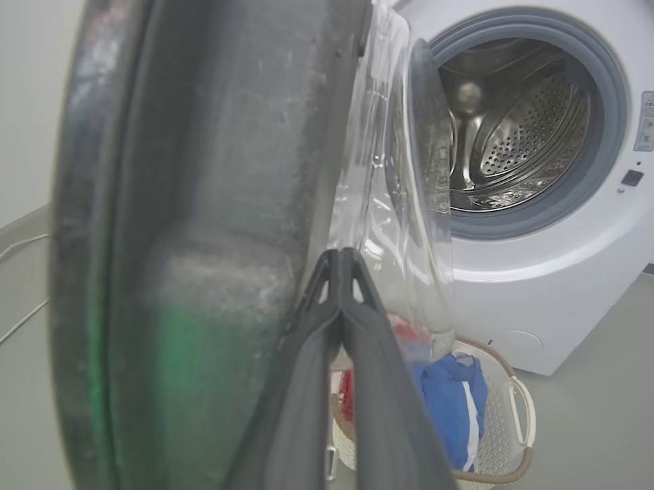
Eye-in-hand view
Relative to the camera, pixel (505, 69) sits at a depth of 28.4 inches.
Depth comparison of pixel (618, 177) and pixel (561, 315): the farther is pixel (561, 315).
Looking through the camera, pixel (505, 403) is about 21.0 inches away.
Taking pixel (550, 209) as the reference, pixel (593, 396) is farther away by 7.2 inches.
